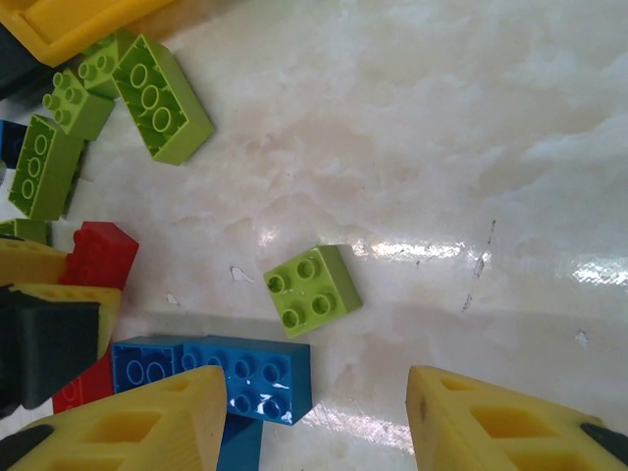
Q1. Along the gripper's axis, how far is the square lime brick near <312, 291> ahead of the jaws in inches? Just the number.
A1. 2.8

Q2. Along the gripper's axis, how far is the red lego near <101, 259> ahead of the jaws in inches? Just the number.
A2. 5.2

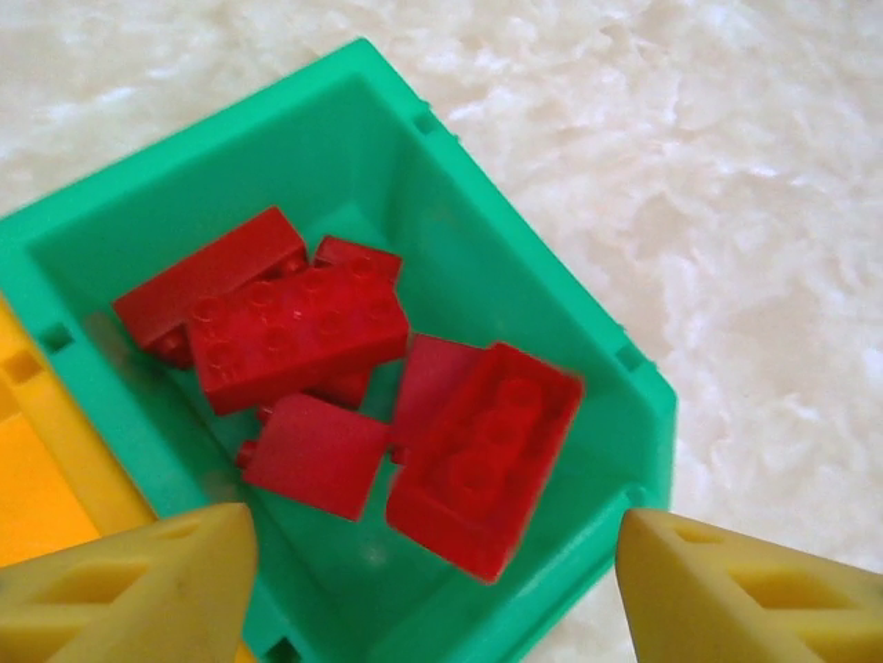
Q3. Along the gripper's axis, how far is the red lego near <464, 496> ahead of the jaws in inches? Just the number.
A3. 1.6

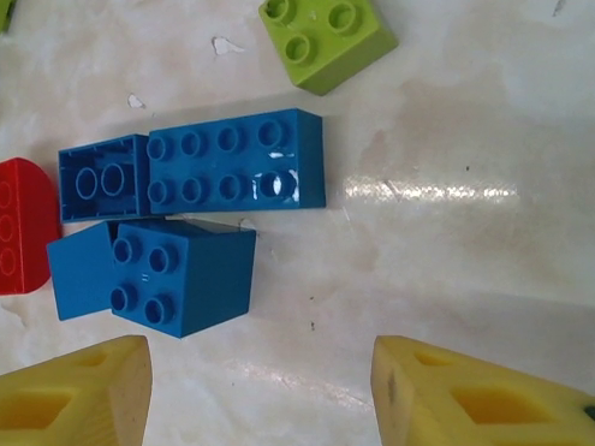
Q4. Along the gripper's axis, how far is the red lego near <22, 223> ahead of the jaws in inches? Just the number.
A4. 4.8

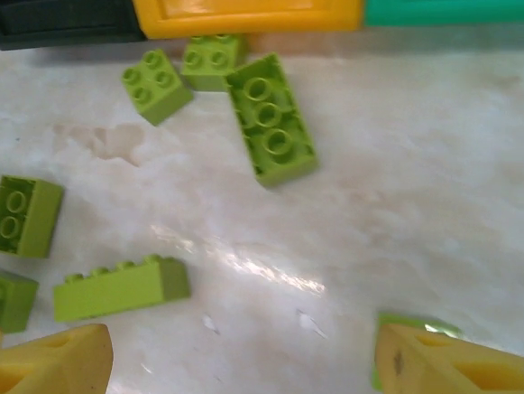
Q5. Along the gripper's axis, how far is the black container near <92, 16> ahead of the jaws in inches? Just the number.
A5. 6.7

